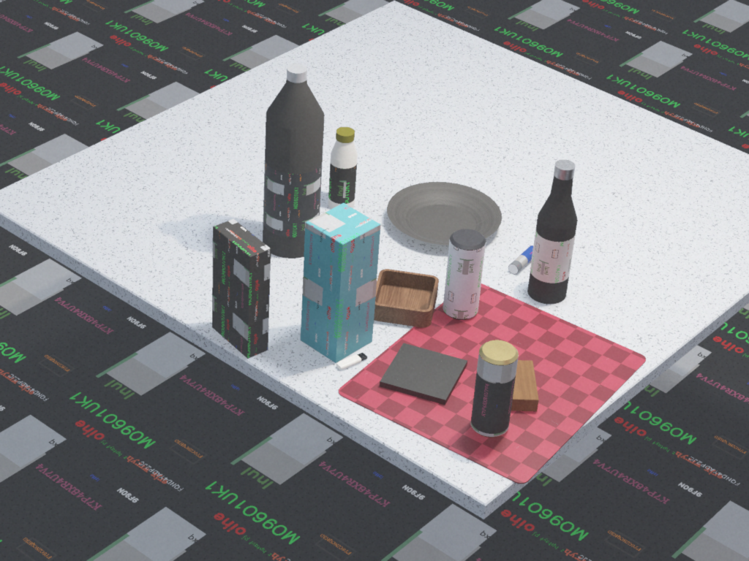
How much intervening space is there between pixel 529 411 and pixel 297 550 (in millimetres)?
952

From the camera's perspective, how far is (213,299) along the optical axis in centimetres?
255.5

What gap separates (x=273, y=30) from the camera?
4976 mm

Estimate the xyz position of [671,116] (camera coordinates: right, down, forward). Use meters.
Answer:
(0.794, -0.438, 4.709)

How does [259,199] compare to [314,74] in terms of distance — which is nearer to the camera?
[259,199]

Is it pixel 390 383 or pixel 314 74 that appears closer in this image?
pixel 390 383

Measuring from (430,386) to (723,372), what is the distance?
148.5 cm

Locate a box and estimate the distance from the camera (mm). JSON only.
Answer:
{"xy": [339, 282], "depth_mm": 2452}

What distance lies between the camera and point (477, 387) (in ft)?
7.81

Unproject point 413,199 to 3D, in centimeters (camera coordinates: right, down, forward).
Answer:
(6.4, -13.3, 288.1)

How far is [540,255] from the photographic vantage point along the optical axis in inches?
104.04

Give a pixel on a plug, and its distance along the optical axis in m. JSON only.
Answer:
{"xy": [351, 361], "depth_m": 2.528}

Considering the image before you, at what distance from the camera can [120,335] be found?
3789 millimetres

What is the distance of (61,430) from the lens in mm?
3526

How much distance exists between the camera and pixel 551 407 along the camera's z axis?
2478 mm

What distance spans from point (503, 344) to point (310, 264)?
30.7cm

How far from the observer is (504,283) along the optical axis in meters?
2.72

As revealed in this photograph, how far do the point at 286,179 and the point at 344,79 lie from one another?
605mm

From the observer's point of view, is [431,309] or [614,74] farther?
[614,74]
